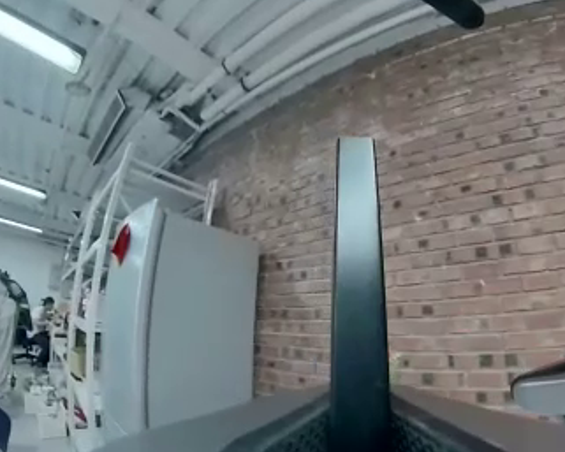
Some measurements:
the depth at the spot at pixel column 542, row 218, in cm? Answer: It's about 59.9 centimeters away.
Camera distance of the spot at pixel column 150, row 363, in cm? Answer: 89.7 centimeters from the camera.
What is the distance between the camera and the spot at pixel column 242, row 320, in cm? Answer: Approximately 125.3 centimeters.
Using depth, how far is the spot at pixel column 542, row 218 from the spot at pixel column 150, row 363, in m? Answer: Somewhere around 1.466 meters.
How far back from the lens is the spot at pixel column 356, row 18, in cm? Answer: The camera is 121.1 centimeters from the spot at pixel column 356, row 18.
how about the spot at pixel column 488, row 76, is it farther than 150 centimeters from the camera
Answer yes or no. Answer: no
